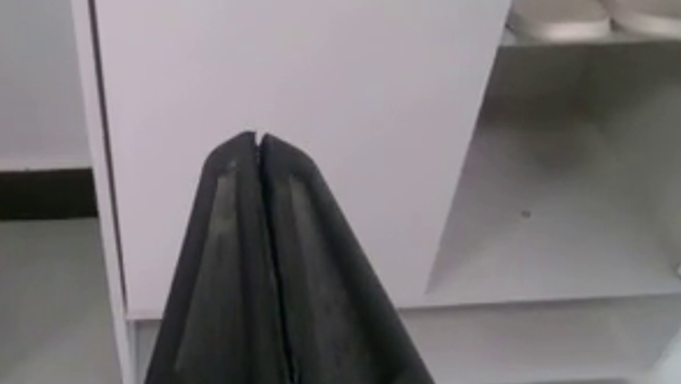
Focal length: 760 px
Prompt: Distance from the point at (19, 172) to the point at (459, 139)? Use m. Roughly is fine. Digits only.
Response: 0.47

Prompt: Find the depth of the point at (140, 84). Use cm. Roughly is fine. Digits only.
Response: 41

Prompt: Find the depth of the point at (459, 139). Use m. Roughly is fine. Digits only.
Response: 0.50

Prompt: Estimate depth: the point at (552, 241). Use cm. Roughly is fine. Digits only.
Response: 66

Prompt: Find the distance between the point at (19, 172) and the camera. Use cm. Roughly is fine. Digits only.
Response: 73

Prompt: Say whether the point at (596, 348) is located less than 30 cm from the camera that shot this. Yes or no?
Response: No.

